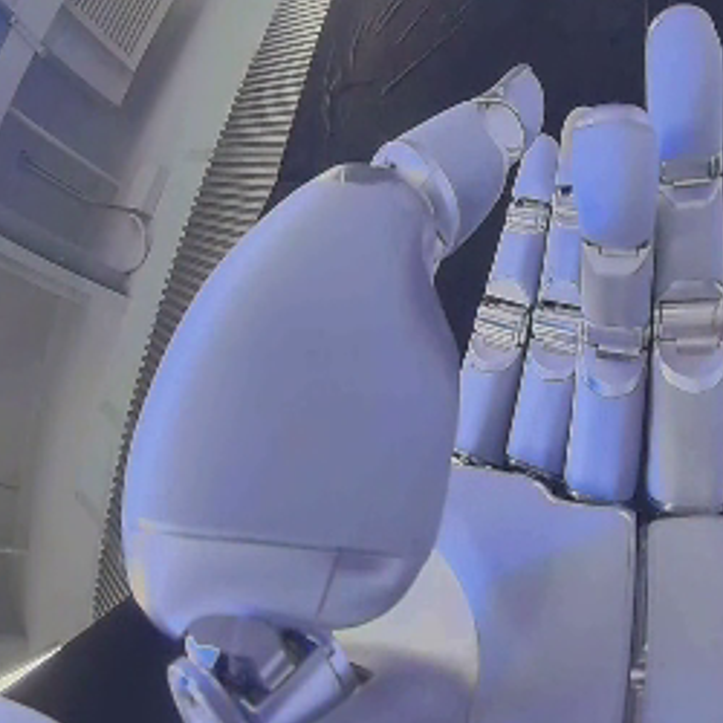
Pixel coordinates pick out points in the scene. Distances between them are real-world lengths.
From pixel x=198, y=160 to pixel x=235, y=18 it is 0.63 m.
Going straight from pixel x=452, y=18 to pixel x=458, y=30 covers 0.05 m.
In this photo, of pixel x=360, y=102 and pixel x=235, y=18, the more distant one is pixel x=235, y=18.
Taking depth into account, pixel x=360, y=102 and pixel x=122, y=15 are 1.27 m apart.
